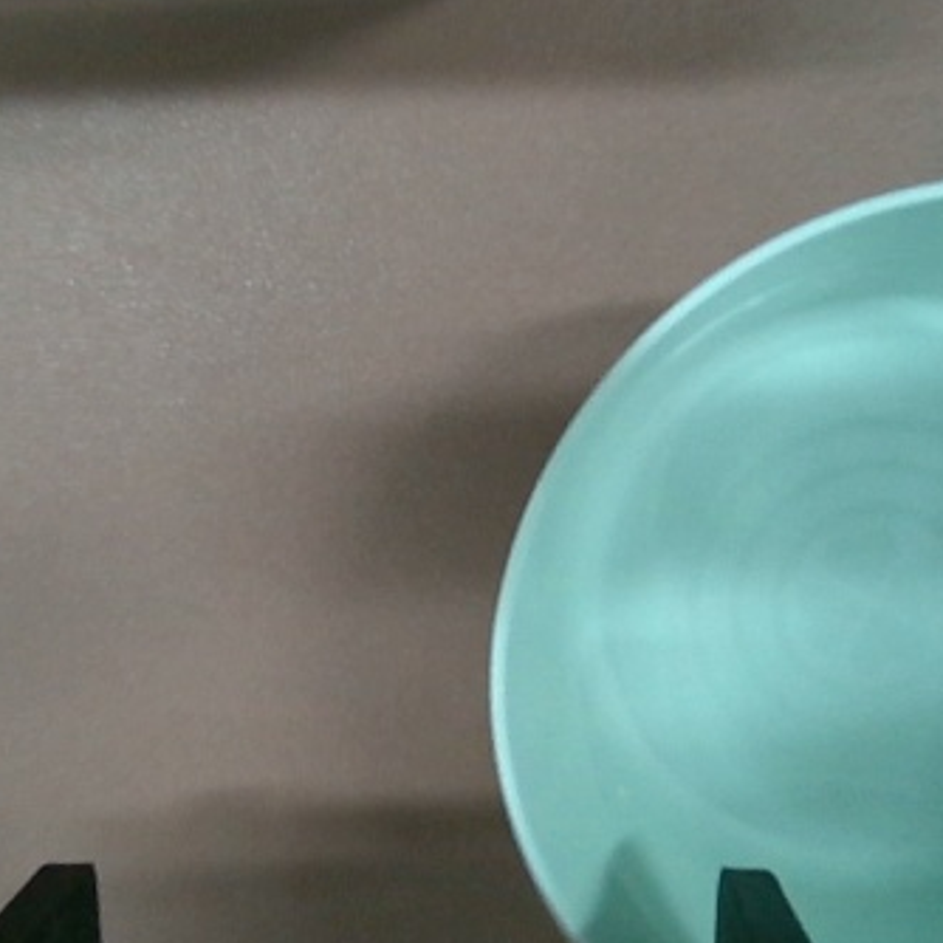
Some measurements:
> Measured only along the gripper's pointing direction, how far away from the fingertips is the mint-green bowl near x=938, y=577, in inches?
0.6in
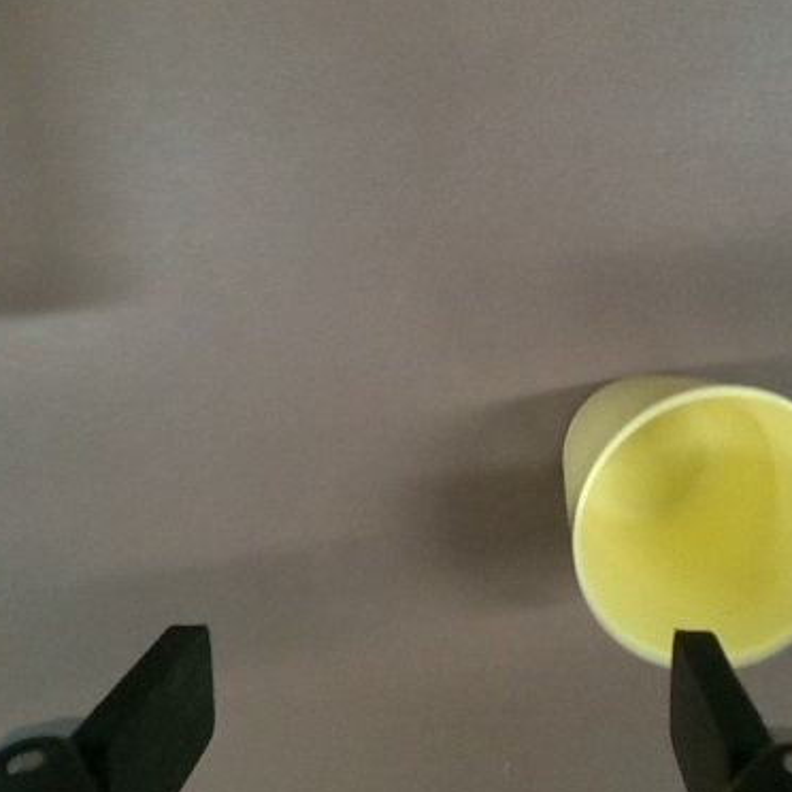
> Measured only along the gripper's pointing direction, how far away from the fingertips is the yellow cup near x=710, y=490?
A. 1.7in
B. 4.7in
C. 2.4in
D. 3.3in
B. 4.7in
